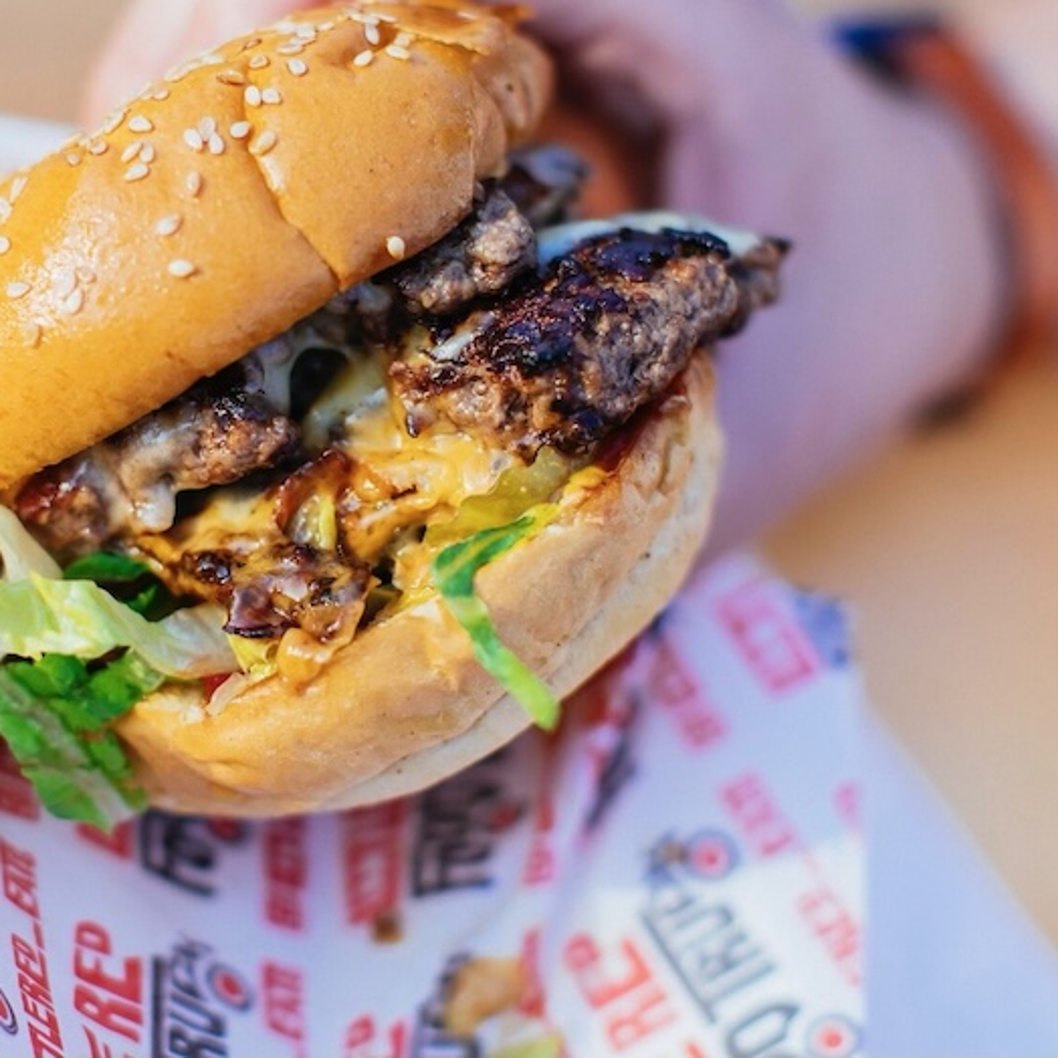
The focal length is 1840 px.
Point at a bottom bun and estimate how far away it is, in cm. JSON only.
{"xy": [431, 659], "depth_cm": 24.1}
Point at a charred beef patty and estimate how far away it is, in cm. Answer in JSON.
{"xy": [435, 372], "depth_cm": 24.9}
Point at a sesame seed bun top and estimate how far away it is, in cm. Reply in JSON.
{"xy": [188, 233], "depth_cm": 22.9}
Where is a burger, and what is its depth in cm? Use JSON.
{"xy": [295, 418], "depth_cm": 25.9}
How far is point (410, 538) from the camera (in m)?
0.253
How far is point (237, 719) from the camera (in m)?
0.247
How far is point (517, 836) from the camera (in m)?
0.299
